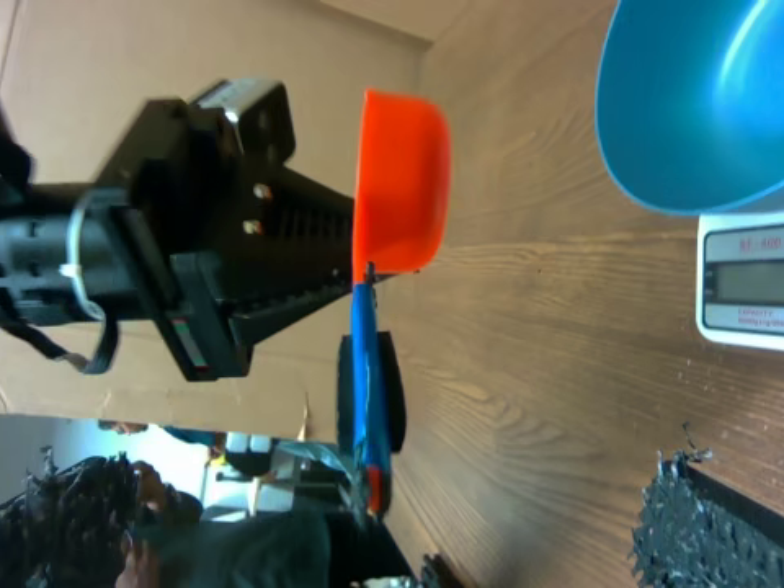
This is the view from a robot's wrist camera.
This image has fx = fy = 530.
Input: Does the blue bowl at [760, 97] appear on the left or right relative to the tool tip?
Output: Right
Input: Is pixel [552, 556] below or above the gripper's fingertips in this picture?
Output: Below
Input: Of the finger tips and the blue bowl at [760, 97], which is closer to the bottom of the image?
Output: The finger tips
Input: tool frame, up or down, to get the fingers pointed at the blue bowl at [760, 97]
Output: Up
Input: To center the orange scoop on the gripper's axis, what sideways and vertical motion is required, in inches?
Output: 0.1 in right and 1.7 in up
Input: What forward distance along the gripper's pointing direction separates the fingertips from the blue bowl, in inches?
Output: Roughly 8.5 in
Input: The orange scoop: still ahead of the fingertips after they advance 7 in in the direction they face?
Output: Nope
